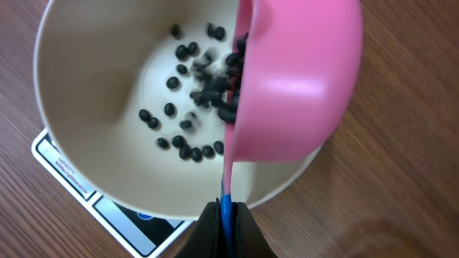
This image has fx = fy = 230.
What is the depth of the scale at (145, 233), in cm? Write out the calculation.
Real size ≈ 14.3 cm
Opposite edges: (34, 157), (170, 243)
Size in pixels = sqrt((170 - 34)^2 + (243 - 157)^2) = 161 px
Distance = focal length * real size / size in pixels = 230 * 14.3 / 161 = 20.4 cm
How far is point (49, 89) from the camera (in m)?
0.128
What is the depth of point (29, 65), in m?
0.224
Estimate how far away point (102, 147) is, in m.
0.148
